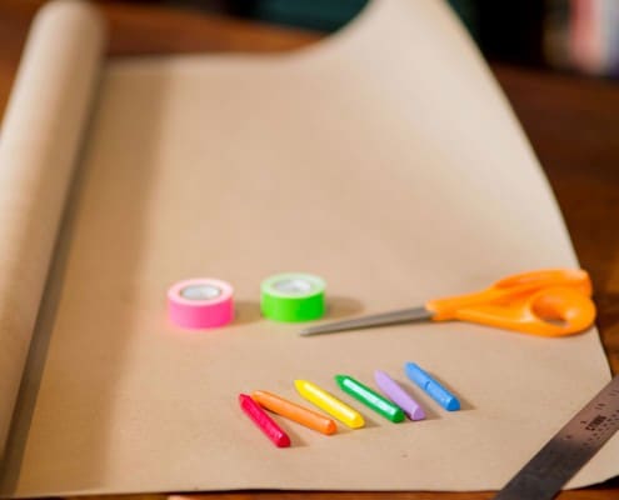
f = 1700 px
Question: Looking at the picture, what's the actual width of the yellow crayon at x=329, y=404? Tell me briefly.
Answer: Best guess: 1 cm.

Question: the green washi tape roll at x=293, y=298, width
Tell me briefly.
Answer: That'd be about 5 cm.

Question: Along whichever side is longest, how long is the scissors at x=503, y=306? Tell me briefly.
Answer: Maybe 21 cm.

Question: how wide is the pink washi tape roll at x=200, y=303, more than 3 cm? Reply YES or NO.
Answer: YES.

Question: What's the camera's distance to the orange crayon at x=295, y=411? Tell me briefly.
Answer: It's roughly 108 cm from the lens.

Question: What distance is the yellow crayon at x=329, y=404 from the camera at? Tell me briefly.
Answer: 109 cm from the camera.

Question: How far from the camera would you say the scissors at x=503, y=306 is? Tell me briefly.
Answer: Depth: 123 cm.

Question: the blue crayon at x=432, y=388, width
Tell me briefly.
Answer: 1 cm wide.

